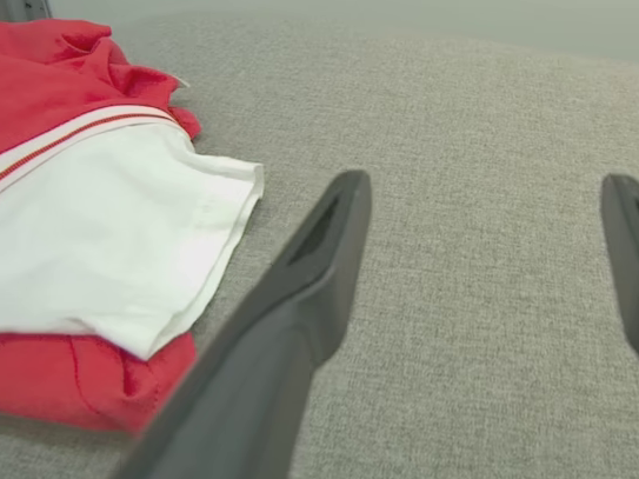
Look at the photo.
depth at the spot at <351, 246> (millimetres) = 96
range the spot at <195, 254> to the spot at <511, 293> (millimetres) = 129
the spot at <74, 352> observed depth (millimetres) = 200
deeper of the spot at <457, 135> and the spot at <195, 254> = spot at <457, 135>
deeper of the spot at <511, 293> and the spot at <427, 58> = spot at <427, 58>
